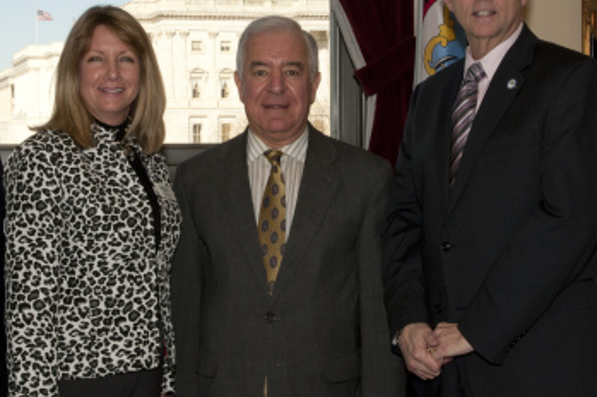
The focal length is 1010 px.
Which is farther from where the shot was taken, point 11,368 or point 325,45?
point 325,45

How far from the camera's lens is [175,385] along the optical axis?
258 cm

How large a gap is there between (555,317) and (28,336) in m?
1.17

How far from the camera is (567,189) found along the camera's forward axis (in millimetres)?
2249

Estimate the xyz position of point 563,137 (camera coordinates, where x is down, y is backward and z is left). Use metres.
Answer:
(-0.14, -2.27, -0.59)

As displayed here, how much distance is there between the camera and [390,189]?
2608 millimetres

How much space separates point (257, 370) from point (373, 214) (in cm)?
48

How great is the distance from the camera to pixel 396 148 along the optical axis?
410cm

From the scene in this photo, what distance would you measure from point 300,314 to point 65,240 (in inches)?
23.3

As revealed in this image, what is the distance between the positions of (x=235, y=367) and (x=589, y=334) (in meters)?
0.83

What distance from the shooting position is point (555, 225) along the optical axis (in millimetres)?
2237

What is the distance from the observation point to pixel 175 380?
2584 mm

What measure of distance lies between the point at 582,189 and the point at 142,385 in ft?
3.61

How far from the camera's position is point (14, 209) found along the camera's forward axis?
229cm

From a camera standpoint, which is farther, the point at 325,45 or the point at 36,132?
the point at 325,45

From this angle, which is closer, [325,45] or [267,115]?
[267,115]

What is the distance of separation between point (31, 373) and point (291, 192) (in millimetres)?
777

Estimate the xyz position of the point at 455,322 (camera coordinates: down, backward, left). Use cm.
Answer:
(28, -235, -36)

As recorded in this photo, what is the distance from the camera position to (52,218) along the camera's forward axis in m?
2.29

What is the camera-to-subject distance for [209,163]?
8.67 feet

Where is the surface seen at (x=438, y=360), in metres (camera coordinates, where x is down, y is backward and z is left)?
(0.36, -2.35, -0.32)
